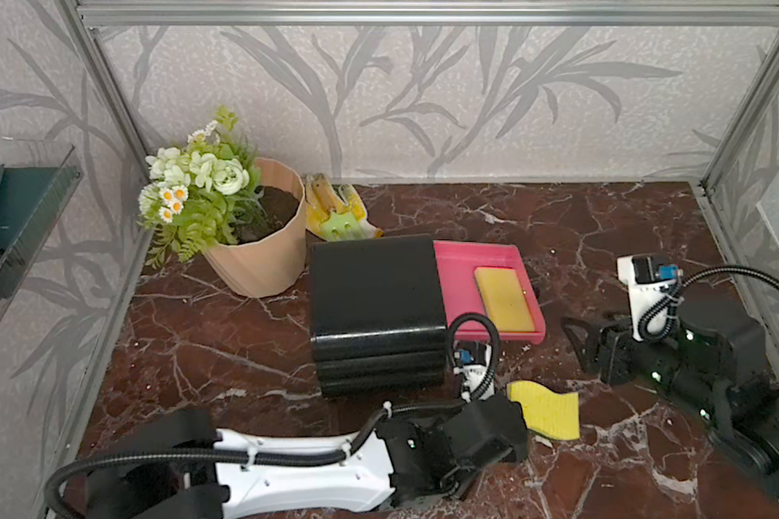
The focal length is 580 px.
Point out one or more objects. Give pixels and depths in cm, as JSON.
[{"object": "beige flower pot", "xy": [262, 264], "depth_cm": 94.3}, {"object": "dark green trowel", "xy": [9, 216], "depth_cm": 74.1}, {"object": "green white artificial flowers", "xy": [196, 192], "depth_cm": 81.3}]
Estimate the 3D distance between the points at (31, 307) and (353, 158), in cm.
63.4
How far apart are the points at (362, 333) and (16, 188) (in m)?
0.504
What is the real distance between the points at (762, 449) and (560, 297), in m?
0.566
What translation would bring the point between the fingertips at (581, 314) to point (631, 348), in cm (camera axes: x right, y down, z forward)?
2.7, 2.4, -9.5
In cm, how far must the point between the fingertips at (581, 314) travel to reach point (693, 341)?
19.7
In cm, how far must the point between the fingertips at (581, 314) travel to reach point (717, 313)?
20.5
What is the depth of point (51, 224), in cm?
74.3
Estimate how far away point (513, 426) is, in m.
0.595
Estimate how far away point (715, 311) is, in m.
0.538
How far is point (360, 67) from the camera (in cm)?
106.4
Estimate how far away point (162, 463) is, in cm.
48.8
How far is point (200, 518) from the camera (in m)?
0.415
